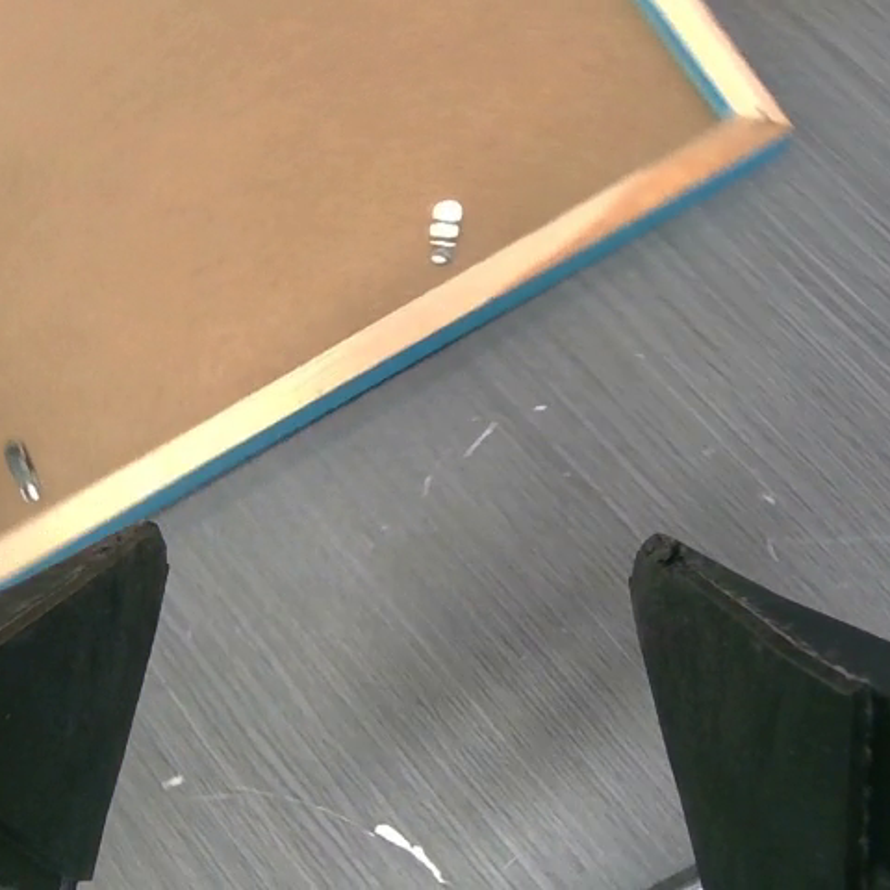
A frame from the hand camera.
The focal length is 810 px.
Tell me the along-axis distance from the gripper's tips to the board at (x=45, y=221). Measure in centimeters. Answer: 19.9 cm.
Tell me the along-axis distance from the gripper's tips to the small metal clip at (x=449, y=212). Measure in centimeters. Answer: 18.5 cm.
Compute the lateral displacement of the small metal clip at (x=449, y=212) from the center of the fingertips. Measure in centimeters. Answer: 1.9 cm to the right or so.
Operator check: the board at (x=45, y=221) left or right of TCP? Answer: Left.
